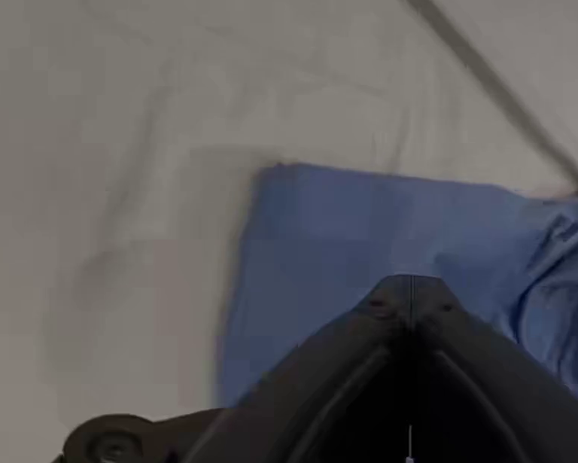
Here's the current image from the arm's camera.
The 3D distance between the spot at pixel (254,232) and the spot at pixel (192,165) comes to 4.3cm.
The photo places the spot at pixel (404,73) at a depth of 21.3cm.
Measured from the camera, the spot at pixel (515,328) is 19.0cm away.
Measured from the camera, the spot at pixel (224,176) is 20.3cm away.
The scene depth at the spot at pixel (104,370) is 19.0cm.
From the lens, the spot at pixel (254,232) is about 19.7cm away.
The spot at pixel (515,328) lies at a distance from the spot at pixel (405,168) of about 9.8cm.
distance from the spot at pixel (224,176) to the spot at pixel (104,370) is roughly 10.9cm
